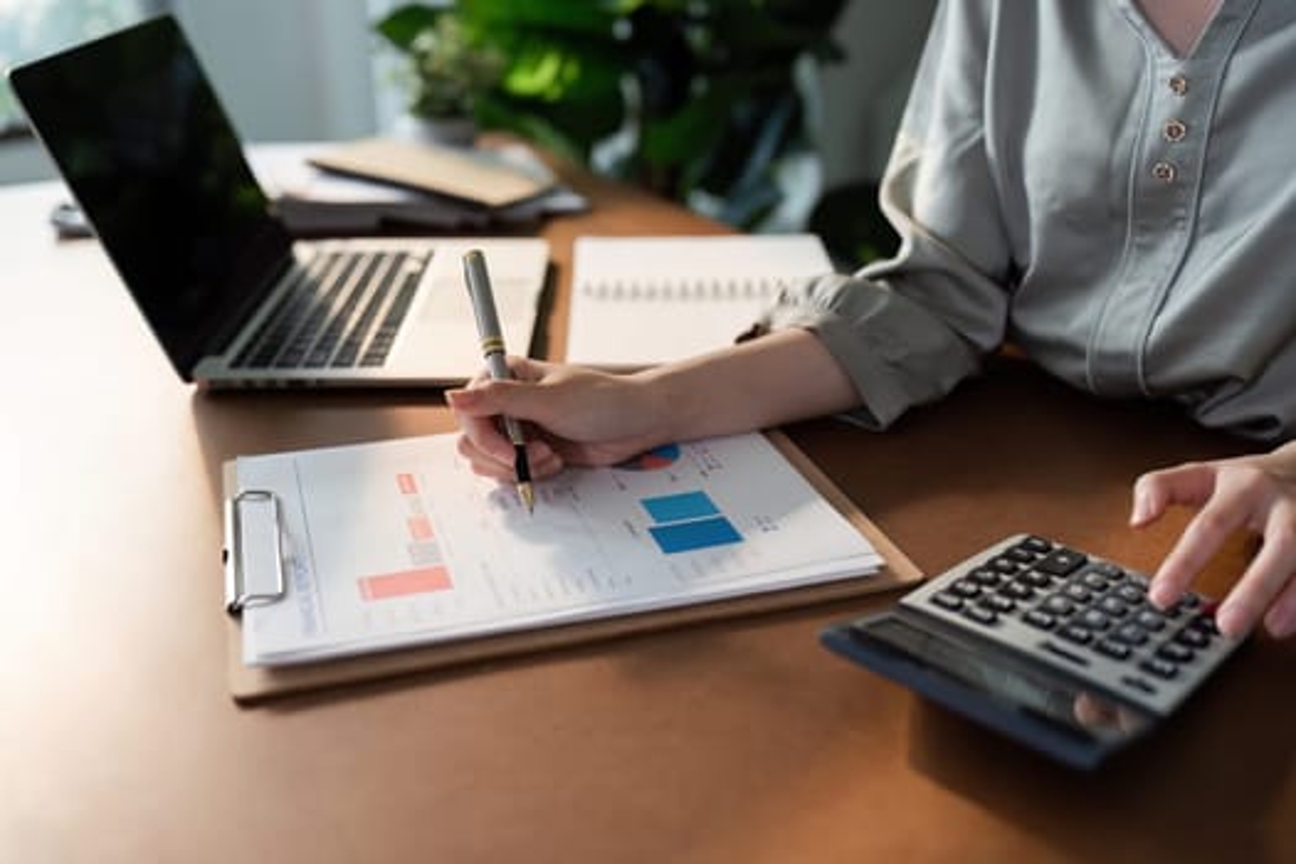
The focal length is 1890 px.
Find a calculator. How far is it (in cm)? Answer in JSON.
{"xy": [1045, 648], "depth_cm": 74.1}
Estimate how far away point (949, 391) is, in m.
0.97
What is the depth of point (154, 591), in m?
0.82
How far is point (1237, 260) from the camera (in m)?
0.89
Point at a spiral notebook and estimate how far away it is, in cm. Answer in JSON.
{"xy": [677, 292], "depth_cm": 112.6}
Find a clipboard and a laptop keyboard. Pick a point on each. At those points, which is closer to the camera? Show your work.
Clipboard: at (524, 638), depth ≈ 77.9 cm
Laptop keyboard: at (336, 312), depth ≈ 108.3 cm
Compare the depths: 77.9 < 108.3
Closer: clipboard
